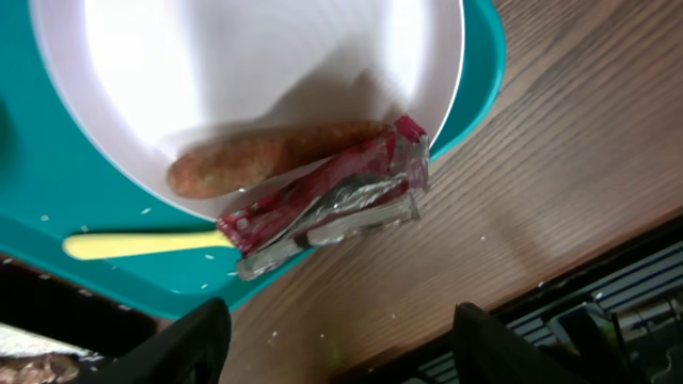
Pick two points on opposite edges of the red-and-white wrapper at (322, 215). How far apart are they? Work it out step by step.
True size ≈ 11.9 cm
Edge pixels: (238, 263), (428, 156)
Size in pixels = √((428 − 238)² + (263 − 156)²) = 218 px
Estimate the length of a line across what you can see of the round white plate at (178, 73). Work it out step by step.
True size ≈ 18.1 cm
Edge pixels: (69, 109), (448, 109)
Size in pixels = 448 − 69 = 379 px
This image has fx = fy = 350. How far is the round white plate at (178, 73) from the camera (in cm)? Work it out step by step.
Distance = focal length × true size / size in pixels = 350 × 18.1 / 379 = 16.7 cm
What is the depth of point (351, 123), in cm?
18.9
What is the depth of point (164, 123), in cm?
18.3
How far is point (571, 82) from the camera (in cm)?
19.8
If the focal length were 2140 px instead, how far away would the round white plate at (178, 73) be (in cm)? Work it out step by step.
Distance = focal length × true size / size in pixels = 2140 × 18.1 / 379 = 102.2 cm
